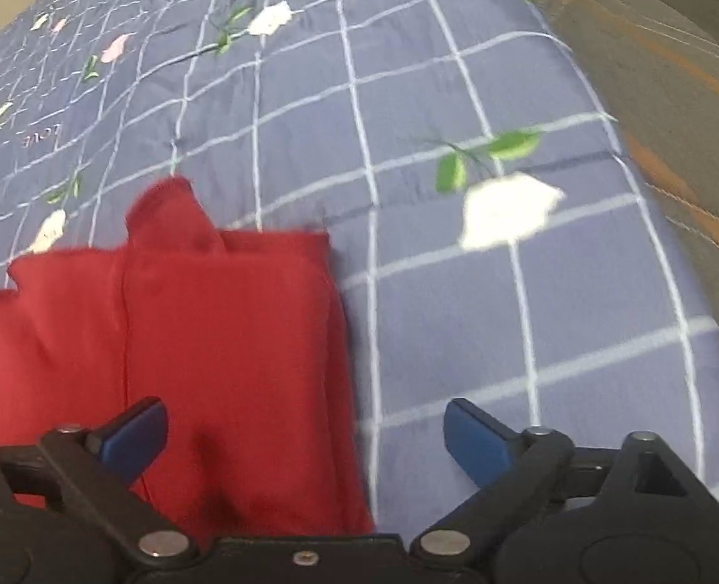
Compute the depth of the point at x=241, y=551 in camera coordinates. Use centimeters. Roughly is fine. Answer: 5 centimetres
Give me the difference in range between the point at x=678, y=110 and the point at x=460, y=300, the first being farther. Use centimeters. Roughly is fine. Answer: 4 centimetres
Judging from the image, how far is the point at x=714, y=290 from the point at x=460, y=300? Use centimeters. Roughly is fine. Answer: 14 centimetres
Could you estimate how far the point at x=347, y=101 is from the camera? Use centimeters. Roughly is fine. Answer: 27 centimetres
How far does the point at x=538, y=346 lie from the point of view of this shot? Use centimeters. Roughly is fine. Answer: 18 centimetres
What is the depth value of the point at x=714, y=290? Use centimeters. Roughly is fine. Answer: 20 centimetres
